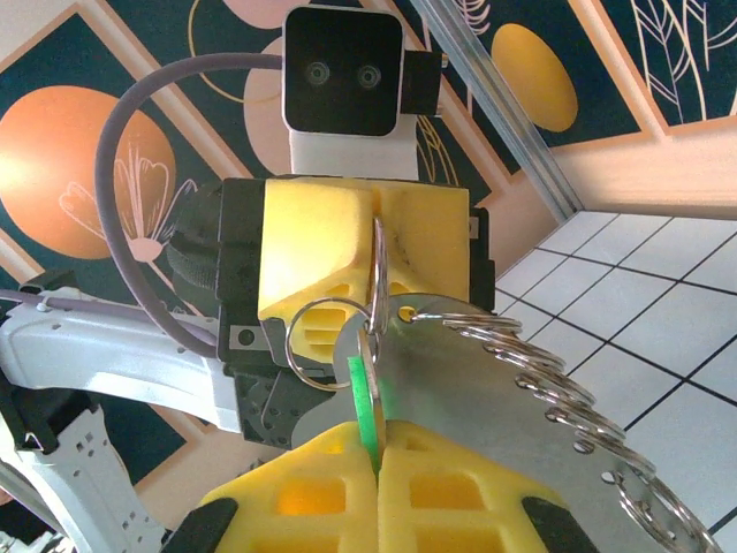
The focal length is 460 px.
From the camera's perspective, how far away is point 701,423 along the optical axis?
34.3 cm

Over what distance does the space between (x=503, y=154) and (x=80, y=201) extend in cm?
70.4

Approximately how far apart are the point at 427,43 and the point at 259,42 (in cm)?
27.1

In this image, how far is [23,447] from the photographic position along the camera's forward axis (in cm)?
34.4

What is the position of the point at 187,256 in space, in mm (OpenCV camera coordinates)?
(-91, -13, 229)

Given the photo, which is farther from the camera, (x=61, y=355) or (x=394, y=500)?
(x=61, y=355)

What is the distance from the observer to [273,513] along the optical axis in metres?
0.062

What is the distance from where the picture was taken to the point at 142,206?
0.727m

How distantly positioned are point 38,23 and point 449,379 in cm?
84.5

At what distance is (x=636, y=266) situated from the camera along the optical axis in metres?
0.547

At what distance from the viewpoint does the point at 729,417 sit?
13.08 inches

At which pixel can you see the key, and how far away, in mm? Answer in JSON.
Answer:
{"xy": [366, 403], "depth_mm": 80}

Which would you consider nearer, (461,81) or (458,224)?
(458,224)

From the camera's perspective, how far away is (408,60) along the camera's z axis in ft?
0.535

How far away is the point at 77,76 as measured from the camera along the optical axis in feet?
2.218

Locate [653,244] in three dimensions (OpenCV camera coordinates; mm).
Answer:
(352, -45, 557)

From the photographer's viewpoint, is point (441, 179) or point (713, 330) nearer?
point (713, 330)

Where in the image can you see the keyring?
[525,358]

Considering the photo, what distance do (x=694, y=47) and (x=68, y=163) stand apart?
82.0 centimetres

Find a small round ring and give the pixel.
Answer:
(309, 340)
